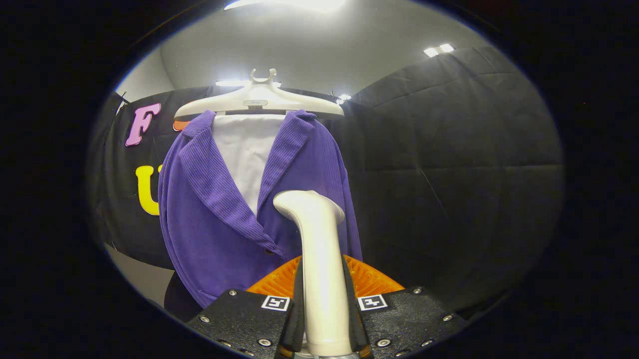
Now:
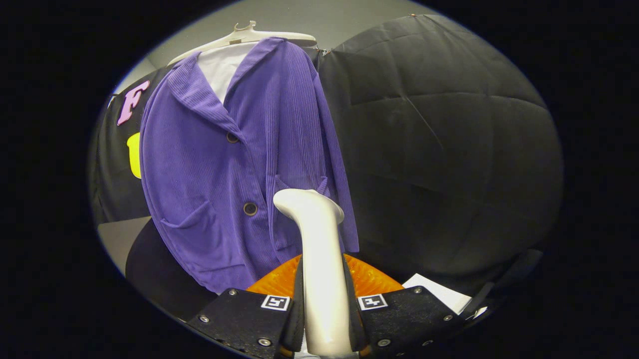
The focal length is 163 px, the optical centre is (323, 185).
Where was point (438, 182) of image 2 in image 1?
[442, 252]
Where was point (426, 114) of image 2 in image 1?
[438, 189]
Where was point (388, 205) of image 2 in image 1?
[393, 268]
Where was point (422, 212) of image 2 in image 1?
[424, 276]
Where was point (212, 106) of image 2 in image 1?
[243, 218]
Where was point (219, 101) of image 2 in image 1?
[249, 209]
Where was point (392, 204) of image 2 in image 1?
[397, 268]
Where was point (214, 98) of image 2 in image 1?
[243, 207]
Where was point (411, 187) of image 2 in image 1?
[416, 255]
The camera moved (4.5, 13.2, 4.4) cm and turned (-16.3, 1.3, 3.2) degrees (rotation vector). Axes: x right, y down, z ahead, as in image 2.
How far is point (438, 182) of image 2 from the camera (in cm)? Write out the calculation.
Same point in image 1: (442, 252)
Lens distortion: too large to triangulate
Depth by eye ~ 45.3 cm
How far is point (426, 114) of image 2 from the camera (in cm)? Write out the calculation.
Same point in image 1: (438, 189)
Lens distortion: too large to triangulate
Depth by eye ~ 41.8 cm
